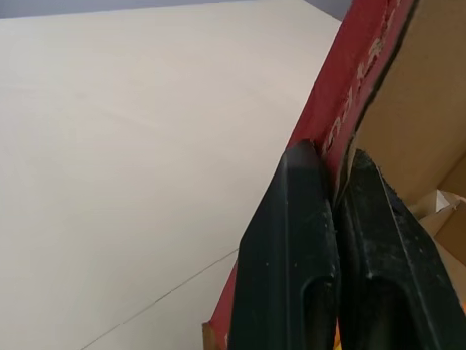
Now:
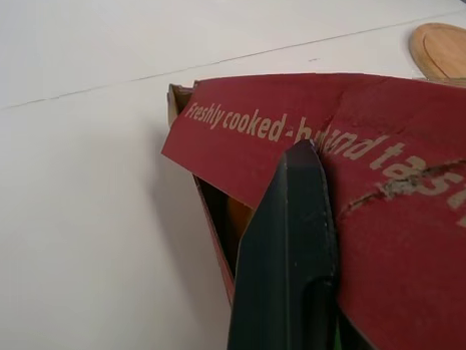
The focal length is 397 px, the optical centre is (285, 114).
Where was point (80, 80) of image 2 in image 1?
[93, 303]
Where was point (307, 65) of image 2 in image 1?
hidden
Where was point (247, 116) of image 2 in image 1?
out of view
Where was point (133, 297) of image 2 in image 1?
out of view
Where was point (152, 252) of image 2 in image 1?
out of view
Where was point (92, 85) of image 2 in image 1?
[108, 308]
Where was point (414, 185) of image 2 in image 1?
on the gripper
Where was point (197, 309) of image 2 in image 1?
out of view
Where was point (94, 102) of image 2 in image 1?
[114, 336]
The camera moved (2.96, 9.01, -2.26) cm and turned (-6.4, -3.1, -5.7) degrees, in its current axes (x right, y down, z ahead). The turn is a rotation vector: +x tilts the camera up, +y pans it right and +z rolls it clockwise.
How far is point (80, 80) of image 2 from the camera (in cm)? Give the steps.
Same point in image 1: (93, 303)
Lens distortion: small
Corrected for the turn = (93, 303) rotated by (6.4, 3.1, 5.7) degrees = (112, 230)
Disparity in y = 230 - 80 = 150 px
Pixels from centre = 230 - 114 = 116 px
Depth = (focal length * move down - pixels from centre * move ahead) / disparity = (397 * 9.01 - 116 * (-2.26)) / 150 = (3576.97 - (-262.16)) / 150 = 3839.13 / 150 = 25.6 cm
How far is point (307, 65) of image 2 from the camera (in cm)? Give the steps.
Same point in image 1: hidden, so can't triangulate
Depth ≈ 35.0 cm
